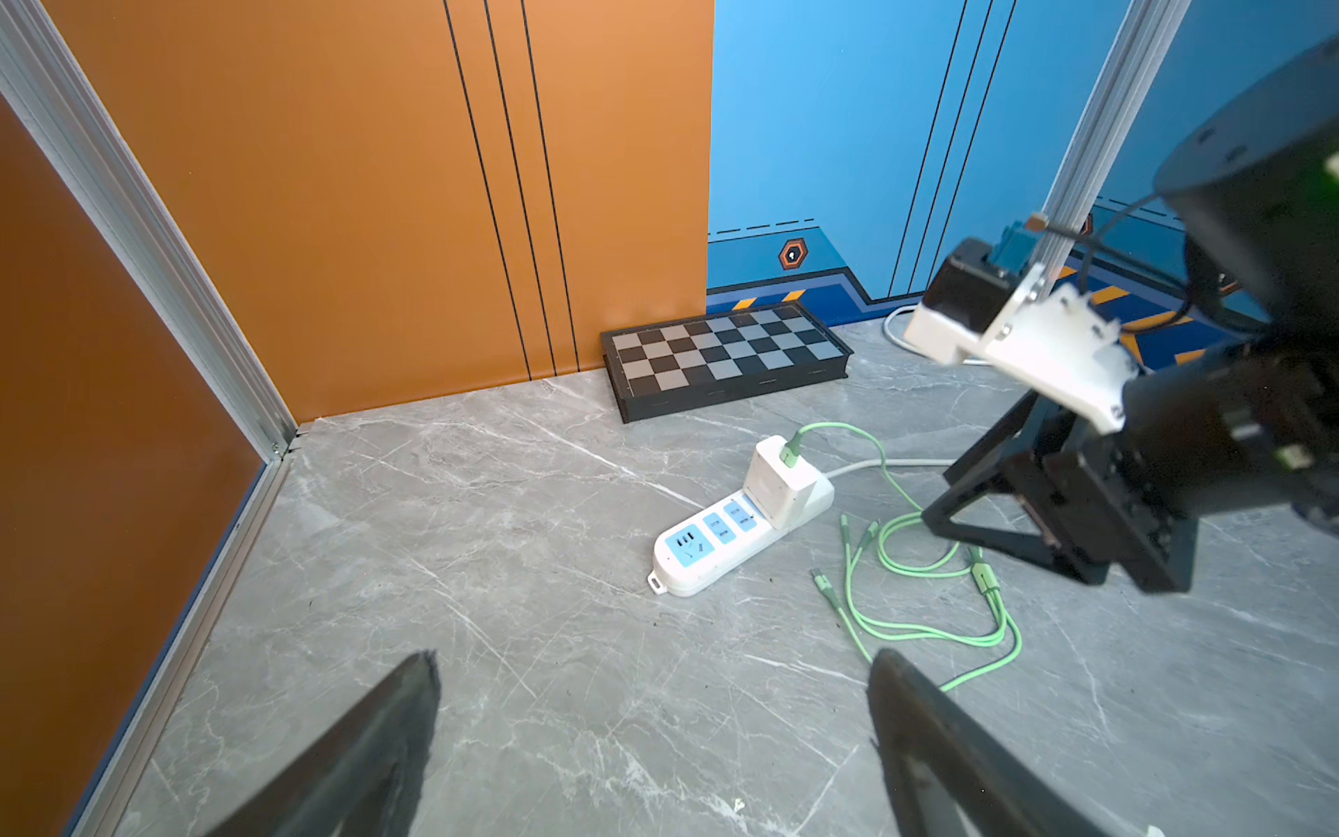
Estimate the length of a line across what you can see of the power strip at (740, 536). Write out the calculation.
Real size ≈ 5.5 cm
Edges: (719, 502), (753, 555)
Size in the image = √((753 − 719)² + (555 − 502)²) = 63 px
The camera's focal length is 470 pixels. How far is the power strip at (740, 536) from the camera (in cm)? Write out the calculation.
Distance = focal length × real size ÷ size in the image = 470 × 5.5 ÷ 63 = 41.0 cm
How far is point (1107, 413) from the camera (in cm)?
20.1
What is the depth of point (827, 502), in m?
0.463
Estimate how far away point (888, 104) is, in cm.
60.9
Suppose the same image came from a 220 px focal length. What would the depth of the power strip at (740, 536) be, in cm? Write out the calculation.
Distance = focal length × real size ÷ size in the image = 220 × 5.5 ÷ 63 = 19.2 cm
